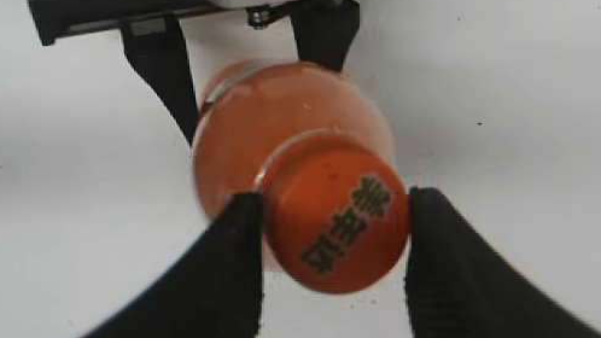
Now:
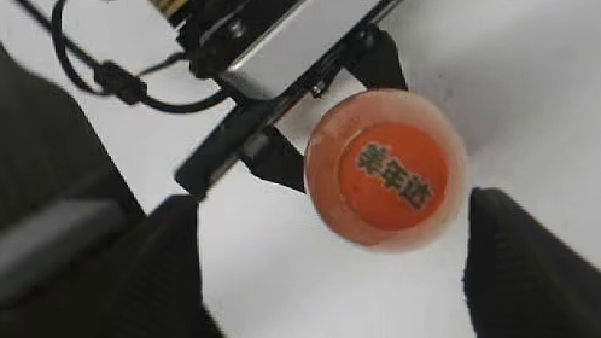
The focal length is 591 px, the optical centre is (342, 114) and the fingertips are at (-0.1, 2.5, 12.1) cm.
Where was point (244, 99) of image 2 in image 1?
out of view
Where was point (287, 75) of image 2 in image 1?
out of view
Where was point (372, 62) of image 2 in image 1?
[321, 24]
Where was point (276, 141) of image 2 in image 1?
[174, 39]
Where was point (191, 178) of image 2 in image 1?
[47, 12]
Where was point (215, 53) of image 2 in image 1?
out of view
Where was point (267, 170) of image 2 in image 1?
[145, 64]
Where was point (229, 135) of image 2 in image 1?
out of view
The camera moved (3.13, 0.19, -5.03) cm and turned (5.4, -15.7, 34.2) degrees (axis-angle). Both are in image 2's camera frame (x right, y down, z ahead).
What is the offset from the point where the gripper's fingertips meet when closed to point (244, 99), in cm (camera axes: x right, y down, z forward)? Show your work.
In image 1: out of view, so can't triangulate
Depth by eye ~ 30.0 cm
Right of the camera = (x - centre x) * depth / focal length = (244 - 342) * 30.0 / 591 = -5.0 cm
Down from the camera = (y - centre y) * depth / focal length = (99 - 114) * 30.0 / 591 = -0.8 cm
From the fingertips = (right, down, depth) - fingertips = (-5.0, -0.8, 30.0) - (-0.1, 2.5, 12.1) = (-4.9, -3.3, 17.9) cm
Would closing now pinch that exact spot? no
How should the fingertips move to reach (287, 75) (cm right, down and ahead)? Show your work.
In image 1: out of view, so can't triangulate
Depth by eye ~ 23.6 cm
Right of the camera = (x - centre x) * depth / focal length = (287 - 342) * 23.6 / 591 = -2.2 cm
Down from the camera = (y - centre y) * depth / focal length = (75 - 114) * 23.6 / 591 = -1.6 cm
From the fingertips = (right, down, depth) - fingertips = (-2.2, -1.6, 23.6) - (-0.1, 2.5, 12.1) = (-2.1, -4.1, 11.5) cm
Would closing now pinch that exact spot? no
